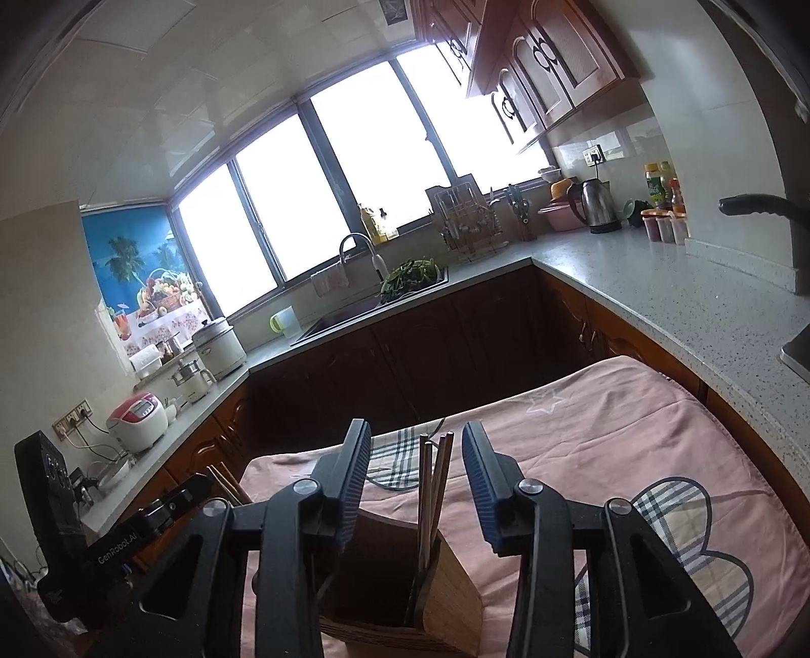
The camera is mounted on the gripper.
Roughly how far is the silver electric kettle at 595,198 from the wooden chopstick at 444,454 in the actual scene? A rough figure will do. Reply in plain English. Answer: Straight-line distance, the silver electric kettle at 595,198 to the wooden chopstick at 444,454: 129cm.
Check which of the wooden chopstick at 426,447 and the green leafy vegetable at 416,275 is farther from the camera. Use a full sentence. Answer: Of the wooden chopstick at 426,447 and the green leafy vegetable at 416,275, the more remote from the camera is the green leafy vegetable.
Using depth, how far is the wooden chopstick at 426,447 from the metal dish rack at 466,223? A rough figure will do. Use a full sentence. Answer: Between the wooden chopstick at 426,447 and the metal dish rack at 466,223, the distance is 147cm.
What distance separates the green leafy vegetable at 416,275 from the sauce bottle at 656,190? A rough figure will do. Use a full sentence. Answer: As the crow flies, the green leafy vegetable at 416,275 to the sauce bottle at 656,190 is 110cm.
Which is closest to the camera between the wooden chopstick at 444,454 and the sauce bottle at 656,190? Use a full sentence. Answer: Comparing the wooden chopstick at 444,454 and the sauce bottle at 656,190, the smaller distance from the camera belongs to the wooden chopstick.
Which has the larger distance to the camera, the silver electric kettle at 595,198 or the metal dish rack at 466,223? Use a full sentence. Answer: Of the silver electric kettle at 595,198 and the metal dish rack at 466,223, the one with the larger depth is the metal dish rack.
